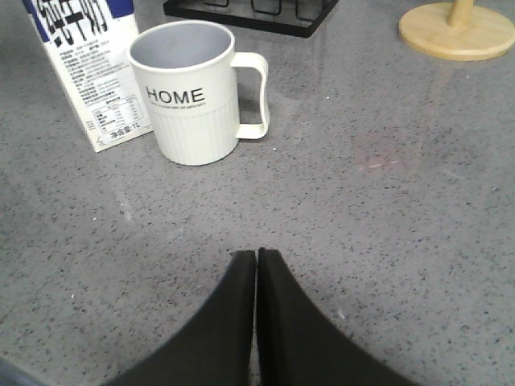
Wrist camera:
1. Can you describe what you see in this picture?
A white mug with a word printed on it stands on a speckled countertop beside a blue and white carton, with part of a black rack and a round wooden base behind, and a dark pointed gripper part in the foreground.
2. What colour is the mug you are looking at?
The mug is white.
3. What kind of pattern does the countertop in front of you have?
Speckled, like granite
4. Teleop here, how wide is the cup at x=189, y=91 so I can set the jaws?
approx. 0.102 metres
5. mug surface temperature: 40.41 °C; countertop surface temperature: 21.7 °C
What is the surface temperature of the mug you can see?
40.41 °C
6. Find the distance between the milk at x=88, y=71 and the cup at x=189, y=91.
approx. 0.098 metres
